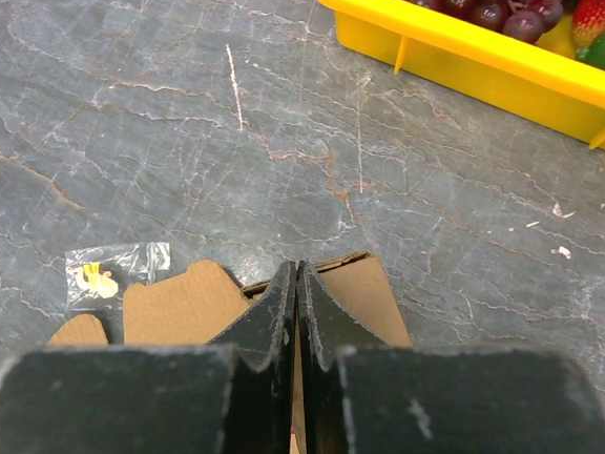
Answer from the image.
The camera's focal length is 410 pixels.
Ranking point (366, 119) and point (471, 29) by distance from the camera, which comes out farther? Answer: point (366, 119)
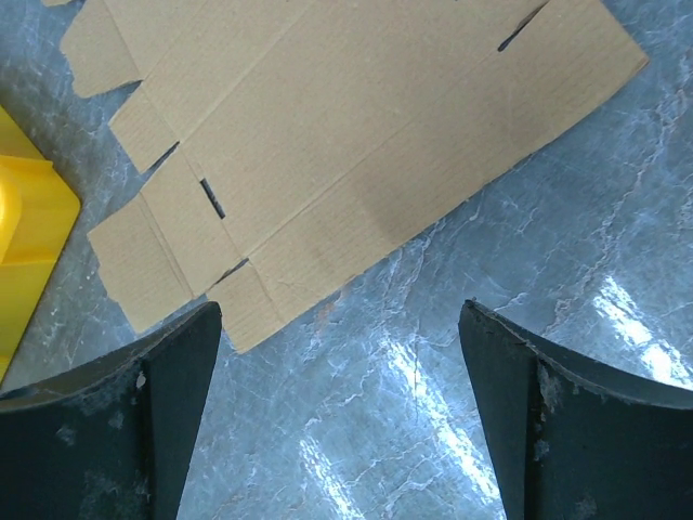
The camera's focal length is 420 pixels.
Ranking point (230, 150) and point (412, 258) by distance from the camera, which comes out farther? Answer: point (230, 150)
